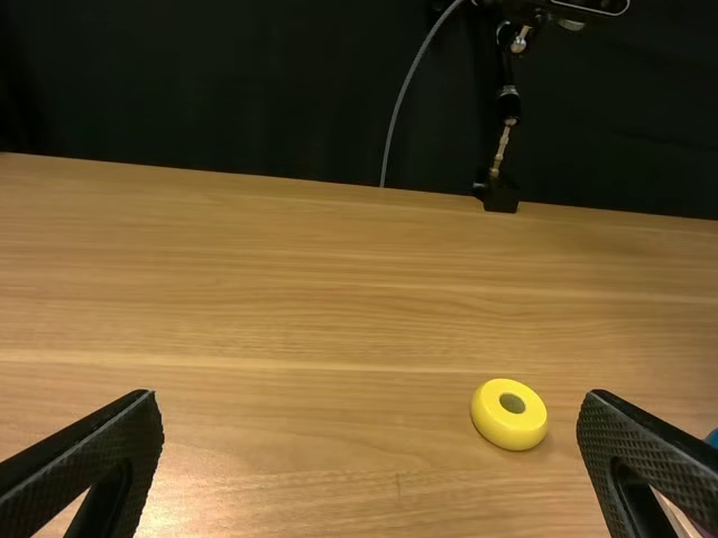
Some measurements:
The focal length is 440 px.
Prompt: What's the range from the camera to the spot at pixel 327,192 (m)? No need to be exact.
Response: 0.58 m from the camera.

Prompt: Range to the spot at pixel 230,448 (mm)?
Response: Somewhere near 248 mm.

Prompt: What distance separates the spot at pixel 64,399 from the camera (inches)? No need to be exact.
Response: Somewhere near 10 in.

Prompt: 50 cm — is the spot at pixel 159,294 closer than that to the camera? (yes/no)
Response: yes

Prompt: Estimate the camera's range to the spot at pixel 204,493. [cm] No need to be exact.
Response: Its depth is about 22 cm.

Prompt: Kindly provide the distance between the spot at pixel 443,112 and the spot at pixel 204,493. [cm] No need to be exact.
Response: My estimate is 57 cm.

